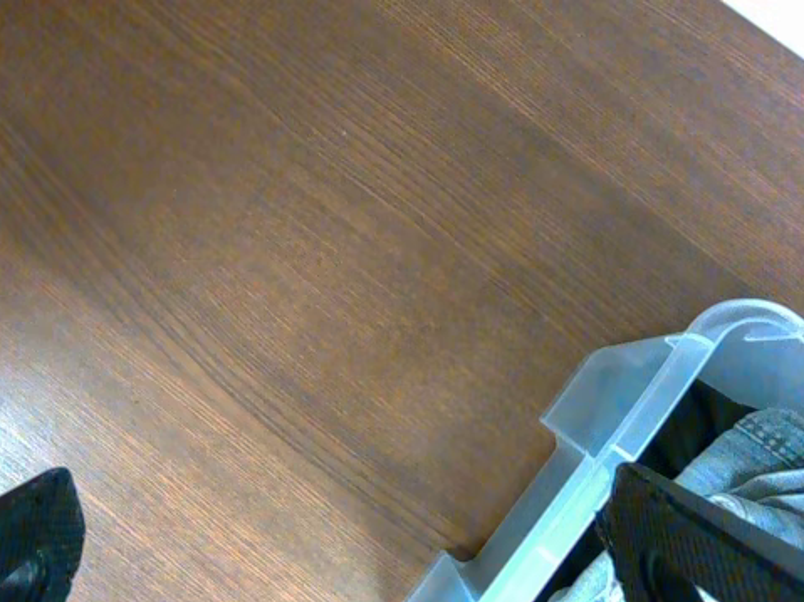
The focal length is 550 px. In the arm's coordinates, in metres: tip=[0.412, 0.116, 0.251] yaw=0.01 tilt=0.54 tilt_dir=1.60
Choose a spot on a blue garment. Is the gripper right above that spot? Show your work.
Blue garment: at (786, 472)
Where the gripper would land: (350, 389)
Gap right in the picture: about 0.266 m
Gap up in the picture: about -0.045 m
Picture right, in the arm's axes = (cos(yaw), sin(yaw)) = (cos(0.01), sin(0.01)) = (1.000, 0.010)
Picture up, in the arm's axes = (-sin(yaw), cos(yaw)) = (-0.010, 1.000)
Move = gap right * picture right + gap up * picture up = 0.266 * (1.000, 0.010) + (-0.045) * (-0.010, 1.000) = (0.266, -0.042) m
Goal = tip + move = (0.412, 0.116) + (0.266, -0.042) = (0.678, 0.074) m
Length of the move = sqrt(0.266^2 + (-0.042)^2) = 0.269 m
Lined up (within 0.02 m)? 0.269 >= 0.02, so no
